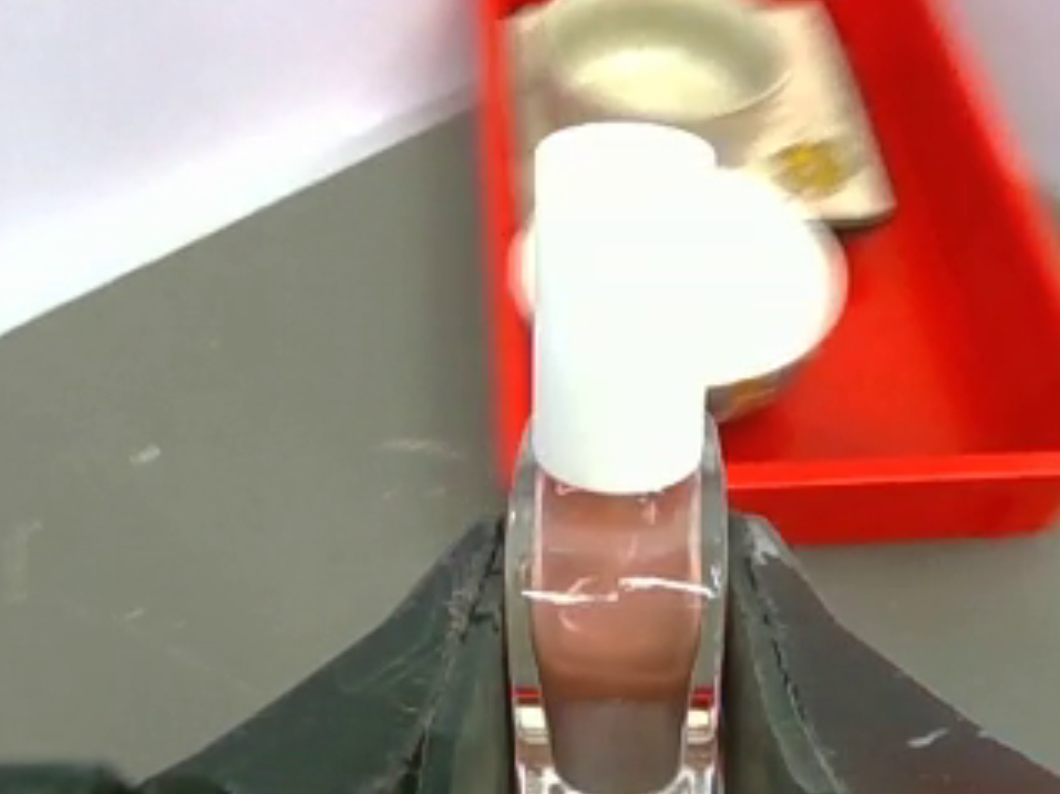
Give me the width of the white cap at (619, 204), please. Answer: 1.4 cm
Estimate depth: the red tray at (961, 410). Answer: 69.7 cm
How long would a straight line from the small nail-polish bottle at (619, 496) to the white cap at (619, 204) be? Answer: 2.8 cm
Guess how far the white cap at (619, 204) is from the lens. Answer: 10.8 cm
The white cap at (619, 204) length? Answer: 3.3 cm
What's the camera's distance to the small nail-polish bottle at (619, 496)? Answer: 12.0 cm
